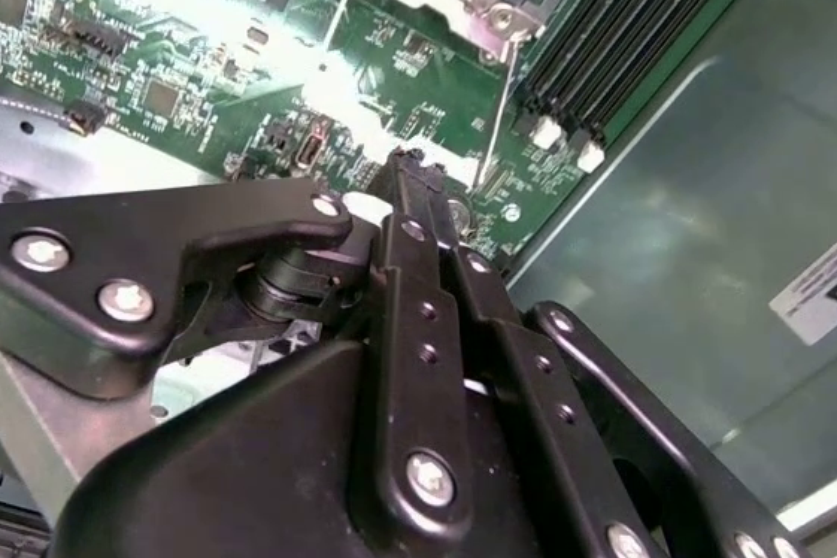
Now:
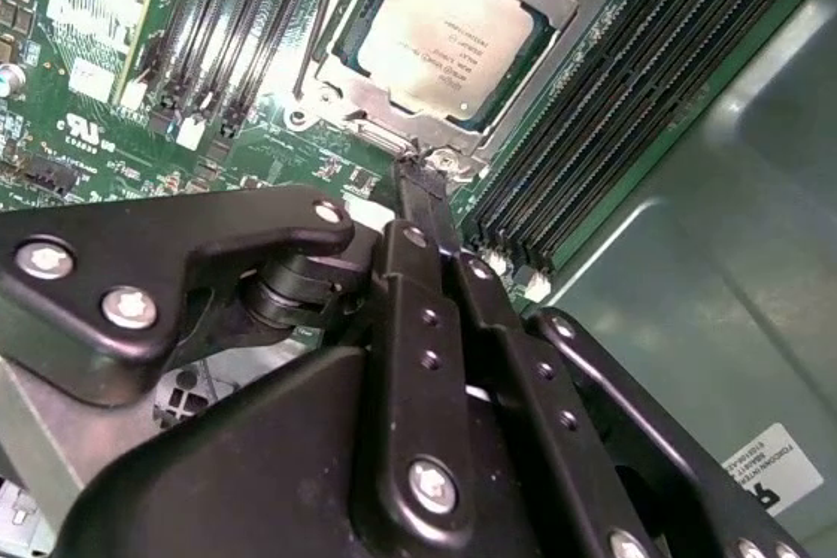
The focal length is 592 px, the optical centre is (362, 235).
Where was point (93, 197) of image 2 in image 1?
[140, 67]
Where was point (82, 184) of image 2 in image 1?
[130, 51]
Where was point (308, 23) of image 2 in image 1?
out of view
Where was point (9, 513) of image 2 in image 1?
hidden
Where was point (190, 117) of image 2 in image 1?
out of view
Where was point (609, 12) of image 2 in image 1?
out of view
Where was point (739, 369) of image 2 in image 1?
[821, 180]
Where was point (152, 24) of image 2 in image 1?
out of view
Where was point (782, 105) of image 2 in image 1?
out of view
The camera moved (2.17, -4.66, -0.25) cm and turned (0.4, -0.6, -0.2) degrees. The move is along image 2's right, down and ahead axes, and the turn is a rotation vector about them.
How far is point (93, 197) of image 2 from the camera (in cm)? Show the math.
Same point in image 1: (140, 67)
Lens distortion: small
Without the rotation = (140, 67) rotated by (-0.4, 0.6, 0.2) degrees = (148, 71)
Parallax in y = 71 - 197 = -126 px
Pixels from centre = 71 - 235 = -164 px
Depth = (focal length × move down - pixels from centre × move ahead) / parallax = (592 × (-4.66) - (-164) × (-0.25)) / (-126) = (-2758.72 - 41) / (-126) = -2799.72 / (-126) = 22.2 cm
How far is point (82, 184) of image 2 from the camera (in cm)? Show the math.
Same point in image 1: (130, 51)
Lens distortion: small
Without the rotation = (130, 51) rotated by (-0.4, 0.6, 0.2) degrees = (138, 55)
Parallax in y = 55 - 184 = -129 px
Pixels from centre = 55 - 235 = -180 px
Depth = (focal length × move down - pixels from centre × move ahead) / parallax = (592 × (-4.66) - (-180) × (-0.25)) / (-129) = (-2758.72 - 45) / (-129) = -2803.72 / (-129) = 21.7 cm
